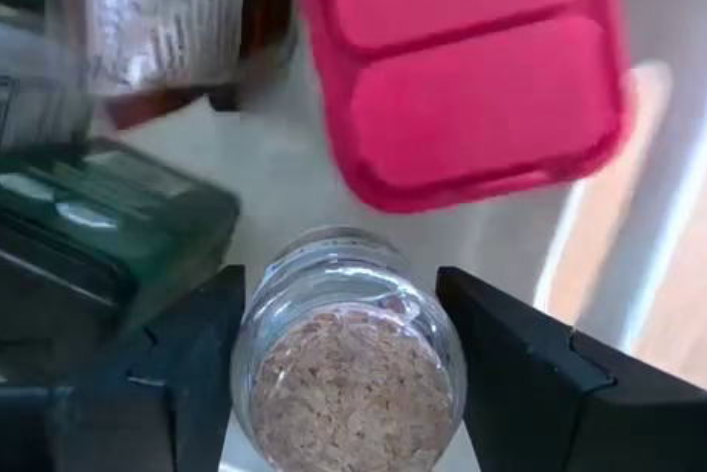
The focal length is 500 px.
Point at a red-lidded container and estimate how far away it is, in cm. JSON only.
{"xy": [457, 60], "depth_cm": 7.8}
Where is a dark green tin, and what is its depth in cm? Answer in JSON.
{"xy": [45, 252], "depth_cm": 8.6}
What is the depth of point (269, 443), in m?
0.078
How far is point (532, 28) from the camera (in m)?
0.077
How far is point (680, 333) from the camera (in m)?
0.161
